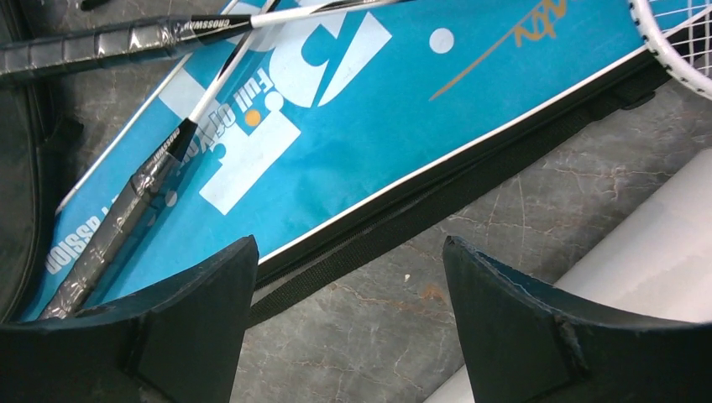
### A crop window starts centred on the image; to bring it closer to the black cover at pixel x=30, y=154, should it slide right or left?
left

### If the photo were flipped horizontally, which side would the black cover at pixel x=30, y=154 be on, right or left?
right

